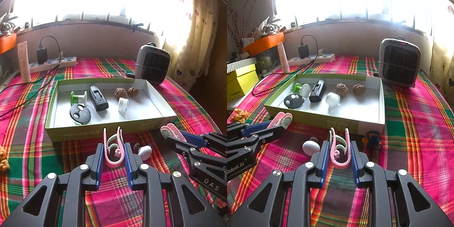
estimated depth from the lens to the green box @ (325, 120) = 6.5 inches.
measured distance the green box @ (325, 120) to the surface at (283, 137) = 3.4 inches.
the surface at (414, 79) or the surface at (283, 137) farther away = The surface at (414, 79).
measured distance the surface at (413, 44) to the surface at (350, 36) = 15.4 inches.
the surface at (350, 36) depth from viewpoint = 18.5 inches.
